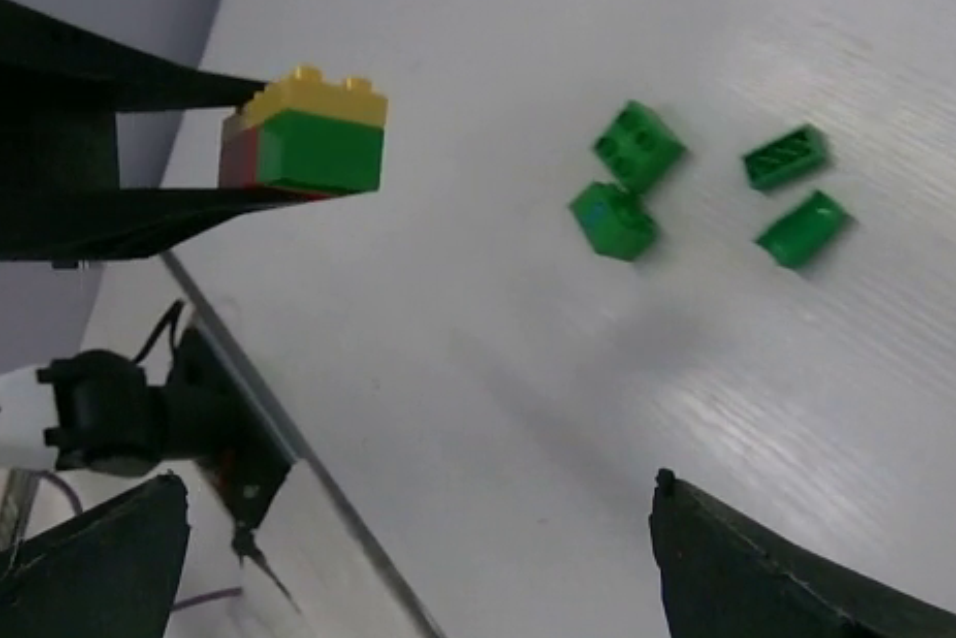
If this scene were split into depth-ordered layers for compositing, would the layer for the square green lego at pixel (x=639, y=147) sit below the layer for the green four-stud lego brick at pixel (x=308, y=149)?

yes

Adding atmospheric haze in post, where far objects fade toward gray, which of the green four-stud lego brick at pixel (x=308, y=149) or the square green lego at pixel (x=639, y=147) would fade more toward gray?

the square green lego

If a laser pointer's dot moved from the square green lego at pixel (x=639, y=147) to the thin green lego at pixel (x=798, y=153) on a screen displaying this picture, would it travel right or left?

right

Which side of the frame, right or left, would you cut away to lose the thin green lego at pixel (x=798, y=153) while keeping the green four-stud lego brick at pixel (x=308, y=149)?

right

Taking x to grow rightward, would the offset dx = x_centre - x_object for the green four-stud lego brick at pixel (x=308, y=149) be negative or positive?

positive

